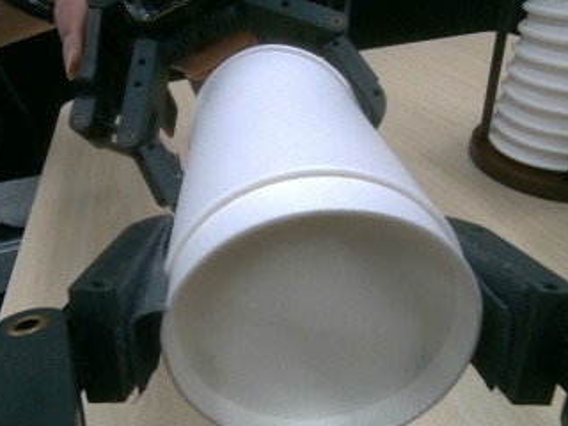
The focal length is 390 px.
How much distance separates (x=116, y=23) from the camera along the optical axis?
0.534 feet

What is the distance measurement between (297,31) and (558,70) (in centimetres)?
15.9

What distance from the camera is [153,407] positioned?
0.152m

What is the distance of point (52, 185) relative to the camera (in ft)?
0.938

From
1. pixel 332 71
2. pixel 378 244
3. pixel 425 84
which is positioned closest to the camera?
pixel 378 244

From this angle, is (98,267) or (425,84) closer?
(98,267)

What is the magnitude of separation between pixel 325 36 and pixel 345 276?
0.129 meters

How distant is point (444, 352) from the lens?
7.5 cm

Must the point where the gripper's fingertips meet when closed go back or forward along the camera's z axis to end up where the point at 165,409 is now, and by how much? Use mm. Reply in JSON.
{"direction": "forward", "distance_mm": 39}

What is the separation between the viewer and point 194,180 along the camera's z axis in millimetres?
83

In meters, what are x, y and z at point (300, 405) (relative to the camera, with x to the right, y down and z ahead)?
(0.003, 0.039, 0.077)

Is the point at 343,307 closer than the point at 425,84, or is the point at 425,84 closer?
the point at 343,307

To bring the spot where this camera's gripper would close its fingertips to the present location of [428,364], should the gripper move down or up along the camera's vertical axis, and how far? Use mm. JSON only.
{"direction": "down", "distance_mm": 23}

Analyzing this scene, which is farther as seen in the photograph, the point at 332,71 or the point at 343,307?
the point at 332,71

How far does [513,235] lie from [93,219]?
0.853 ft

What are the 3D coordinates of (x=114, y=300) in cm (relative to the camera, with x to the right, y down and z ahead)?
(-2.8, 1.5, 6.2)

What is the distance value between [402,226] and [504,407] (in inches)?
5.16

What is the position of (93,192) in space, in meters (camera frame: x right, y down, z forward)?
(-0.141, -0.015, 0.277)

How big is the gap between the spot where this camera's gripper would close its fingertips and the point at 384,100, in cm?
7.8

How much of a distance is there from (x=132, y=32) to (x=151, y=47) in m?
0.016

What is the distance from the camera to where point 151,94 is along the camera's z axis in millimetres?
155

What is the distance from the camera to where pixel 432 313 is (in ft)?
0.236

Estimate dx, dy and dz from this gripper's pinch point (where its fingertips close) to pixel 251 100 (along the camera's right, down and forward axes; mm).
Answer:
(-12, -36, -13)

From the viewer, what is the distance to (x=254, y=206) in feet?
0.207

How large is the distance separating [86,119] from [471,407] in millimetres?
188

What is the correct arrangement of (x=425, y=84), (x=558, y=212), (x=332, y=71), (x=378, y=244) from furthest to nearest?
1. (x=425, y=84)
2. (x=558, y=212)
3. (x=332, y=71)
4. (x=378, y=244)

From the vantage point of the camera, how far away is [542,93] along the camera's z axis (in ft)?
0.767
